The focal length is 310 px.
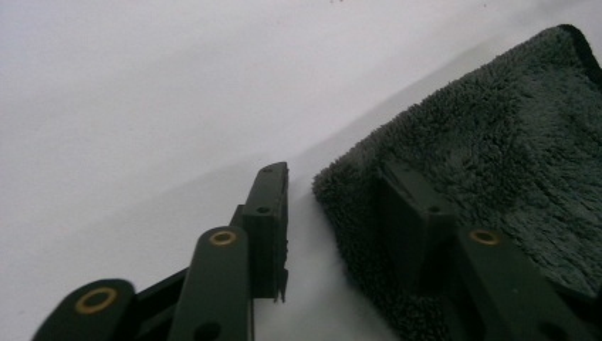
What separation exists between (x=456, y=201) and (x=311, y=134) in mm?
62

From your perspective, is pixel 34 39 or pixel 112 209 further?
pixel 34 39

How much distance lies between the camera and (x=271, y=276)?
2.98 inches

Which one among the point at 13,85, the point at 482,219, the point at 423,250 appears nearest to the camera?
the point at 423,250

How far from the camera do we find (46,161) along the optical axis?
0.110 metres

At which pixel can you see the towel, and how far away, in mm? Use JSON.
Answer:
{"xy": [499, 142], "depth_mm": 105}

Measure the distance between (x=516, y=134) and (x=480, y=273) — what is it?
6.9 centimetres

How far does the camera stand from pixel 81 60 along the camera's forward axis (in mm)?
129

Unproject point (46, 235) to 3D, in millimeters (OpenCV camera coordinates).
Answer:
(-84, 21, 101)

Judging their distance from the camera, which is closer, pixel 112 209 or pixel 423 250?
pixel 423 250

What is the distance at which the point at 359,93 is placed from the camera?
146 millimetres

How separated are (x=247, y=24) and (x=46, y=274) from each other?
5.13 inches

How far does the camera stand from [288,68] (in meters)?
0.145

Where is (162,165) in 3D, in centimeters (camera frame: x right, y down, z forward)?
(-5.3, -0.2, 11.7)

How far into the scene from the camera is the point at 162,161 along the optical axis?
118 mm

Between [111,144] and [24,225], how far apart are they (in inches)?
1.47

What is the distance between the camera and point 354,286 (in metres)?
0.100

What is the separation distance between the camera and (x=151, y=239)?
0.348 feet
